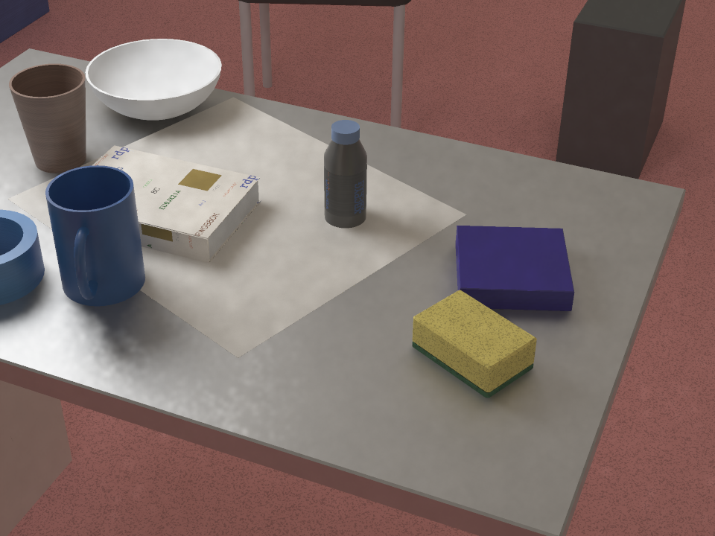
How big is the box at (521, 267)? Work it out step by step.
True span ≈ 11.4 cm
Opposite edges: (457, 266), (570, 269)
Span in pixels = √((570 − 457)² + (269 − 266)²) = 113 px
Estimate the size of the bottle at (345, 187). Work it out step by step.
True span ≈ 12.0 cm
Opposite edges: (345, 120), (345, 228)
Span in pixels = 228 − 120 = 108 px
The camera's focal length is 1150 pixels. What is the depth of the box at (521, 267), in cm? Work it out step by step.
Distance from the camera = focal length × true span ÷ span in pixels = 1150 × 11.4 ÷ 113 = 116.0 cm
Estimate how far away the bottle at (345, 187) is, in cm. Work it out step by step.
Distance from the camera = focal length × true span ÷ span in pixels = 1150 × 12.0 ÷ 108 = 127.8 cm
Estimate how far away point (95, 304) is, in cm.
114.3
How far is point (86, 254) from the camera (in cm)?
110.6
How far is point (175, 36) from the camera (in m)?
3.636
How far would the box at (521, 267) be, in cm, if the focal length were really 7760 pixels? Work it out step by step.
Distance from the camera = focal length × true span ÷ span in pixels = 7760 × 11.4 ÷ 113 = 782.9 cm
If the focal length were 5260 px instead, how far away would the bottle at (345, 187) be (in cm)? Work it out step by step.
Distance from the camera = focal length × true span ÷ span in pixels = 5260 × 12.0 ÷ 108 = 584.4 cm
